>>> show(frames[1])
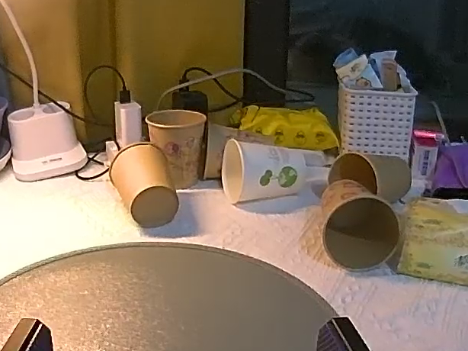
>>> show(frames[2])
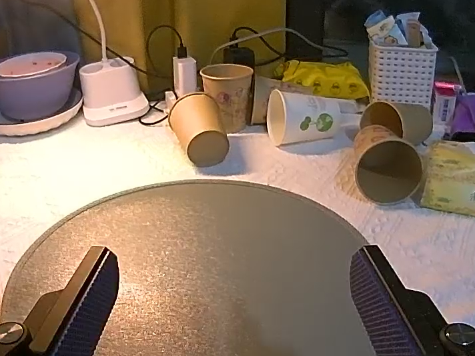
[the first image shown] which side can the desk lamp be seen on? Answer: left
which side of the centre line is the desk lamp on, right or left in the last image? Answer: left
